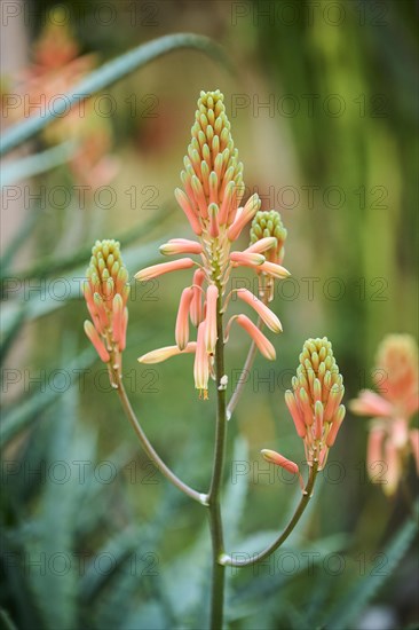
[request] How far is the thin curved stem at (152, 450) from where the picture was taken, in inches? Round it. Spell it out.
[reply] Twenty-three inches.
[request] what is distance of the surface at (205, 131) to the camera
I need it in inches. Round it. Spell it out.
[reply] Twenty-two inches.
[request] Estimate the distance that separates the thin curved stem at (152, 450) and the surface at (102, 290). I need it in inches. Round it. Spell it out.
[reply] Three inches.
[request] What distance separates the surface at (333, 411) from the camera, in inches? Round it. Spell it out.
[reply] Twenty-two inches.
